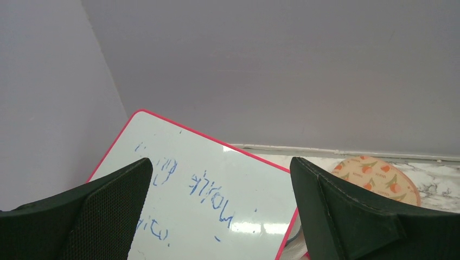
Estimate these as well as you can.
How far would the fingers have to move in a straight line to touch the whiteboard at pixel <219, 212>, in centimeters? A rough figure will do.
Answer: 28 centimeters
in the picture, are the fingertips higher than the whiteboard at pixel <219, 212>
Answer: yes
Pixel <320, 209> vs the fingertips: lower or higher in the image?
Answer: lower
